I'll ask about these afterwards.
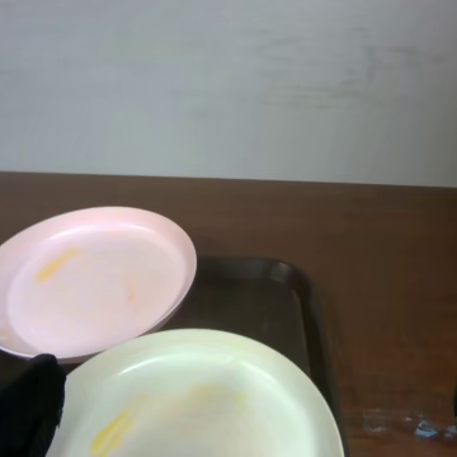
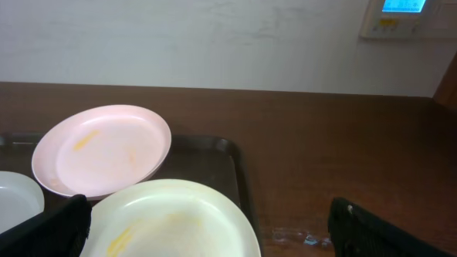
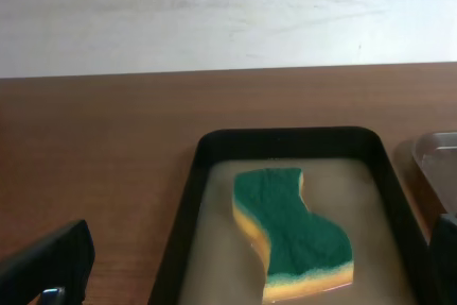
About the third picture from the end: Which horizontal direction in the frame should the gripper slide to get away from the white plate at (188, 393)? Right.
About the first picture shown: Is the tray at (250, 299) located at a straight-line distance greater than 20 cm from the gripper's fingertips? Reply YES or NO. YES.
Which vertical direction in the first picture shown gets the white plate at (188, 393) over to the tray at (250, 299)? Up.
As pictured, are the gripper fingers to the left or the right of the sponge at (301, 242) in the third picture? Left.
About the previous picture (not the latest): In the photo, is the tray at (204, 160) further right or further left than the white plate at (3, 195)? Right.
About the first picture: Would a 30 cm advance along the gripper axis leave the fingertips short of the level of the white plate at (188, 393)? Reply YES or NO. NO.
